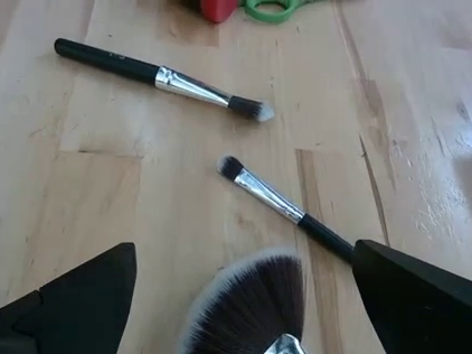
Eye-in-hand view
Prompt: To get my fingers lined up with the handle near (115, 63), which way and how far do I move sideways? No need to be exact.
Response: 7 centimeters left

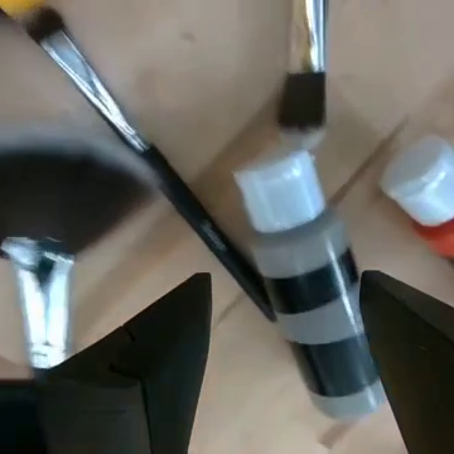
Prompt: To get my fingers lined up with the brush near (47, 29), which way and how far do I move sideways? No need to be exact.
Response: 7 centimeters left

